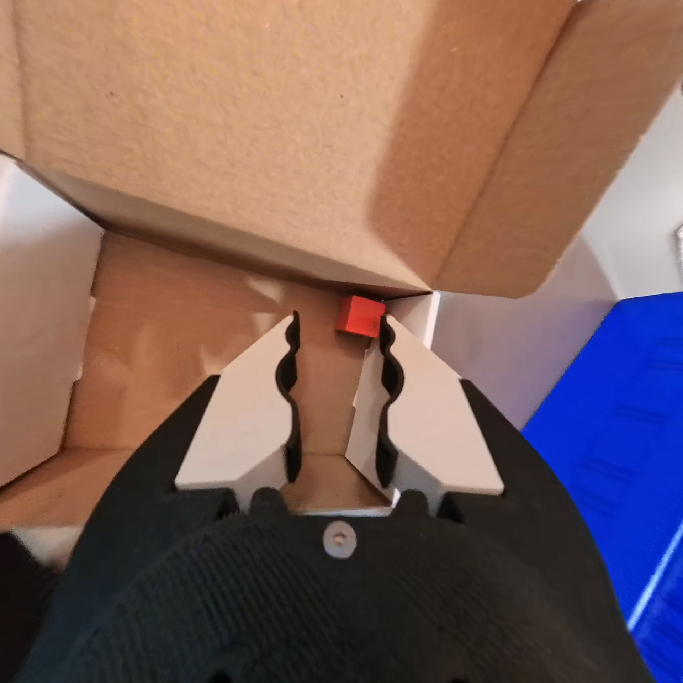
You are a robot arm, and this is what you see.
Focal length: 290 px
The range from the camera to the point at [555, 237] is 8.6 cm.
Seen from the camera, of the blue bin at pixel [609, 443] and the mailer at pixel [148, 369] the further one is the blue bin.
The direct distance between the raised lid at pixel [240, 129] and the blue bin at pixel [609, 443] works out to 26.7 cm.
